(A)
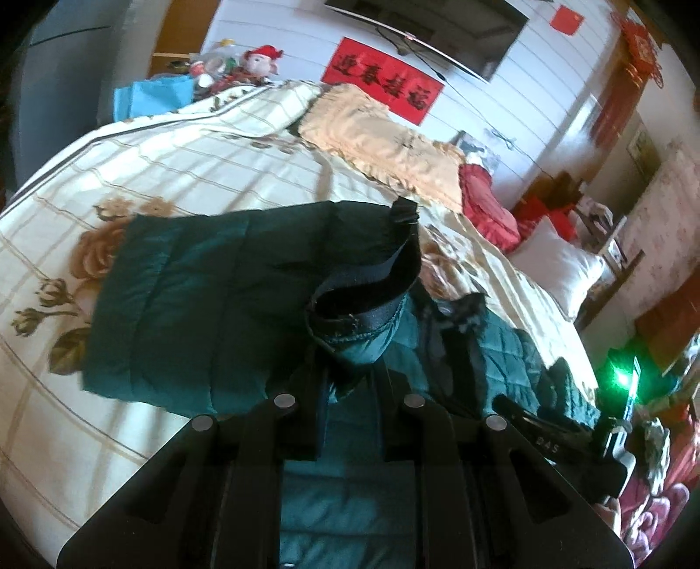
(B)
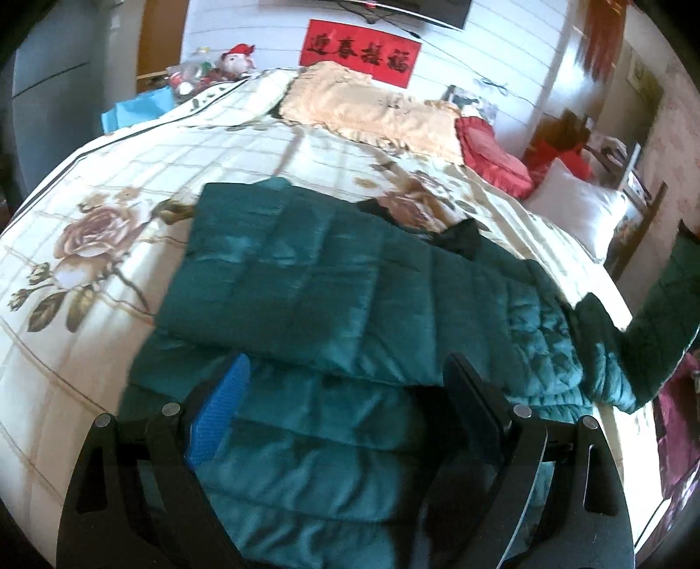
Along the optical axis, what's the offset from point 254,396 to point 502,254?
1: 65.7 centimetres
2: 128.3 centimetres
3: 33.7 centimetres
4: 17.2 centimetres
4: 17.2 centimetres
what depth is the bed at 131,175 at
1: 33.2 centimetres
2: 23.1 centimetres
1: 33.2 centimetres
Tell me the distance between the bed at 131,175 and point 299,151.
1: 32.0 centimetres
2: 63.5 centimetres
1: 32.0 centimetres
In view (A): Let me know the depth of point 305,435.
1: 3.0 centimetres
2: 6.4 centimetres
2: 6.4 centimetres
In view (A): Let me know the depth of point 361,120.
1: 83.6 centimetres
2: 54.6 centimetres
1: 83.6 centimetres
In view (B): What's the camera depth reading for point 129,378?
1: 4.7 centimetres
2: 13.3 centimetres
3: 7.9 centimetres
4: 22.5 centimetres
2: 13.3 centimetres
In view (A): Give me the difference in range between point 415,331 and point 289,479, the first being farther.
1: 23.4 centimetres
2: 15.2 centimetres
2: 15.2 centimetres
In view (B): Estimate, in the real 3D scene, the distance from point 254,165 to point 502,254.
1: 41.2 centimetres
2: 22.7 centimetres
1: 41.2 centimetres
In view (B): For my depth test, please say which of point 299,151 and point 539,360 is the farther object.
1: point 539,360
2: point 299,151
2: point 299,151
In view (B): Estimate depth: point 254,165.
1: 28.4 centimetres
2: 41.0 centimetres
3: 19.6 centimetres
2: 41.0 centimetres
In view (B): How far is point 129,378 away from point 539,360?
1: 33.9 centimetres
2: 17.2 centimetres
1: 33.9 centimetres
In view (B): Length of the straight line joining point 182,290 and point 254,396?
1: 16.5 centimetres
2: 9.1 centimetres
2: 9.1 centimetres
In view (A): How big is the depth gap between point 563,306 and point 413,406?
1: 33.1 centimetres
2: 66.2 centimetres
2: 66.2 centimetres
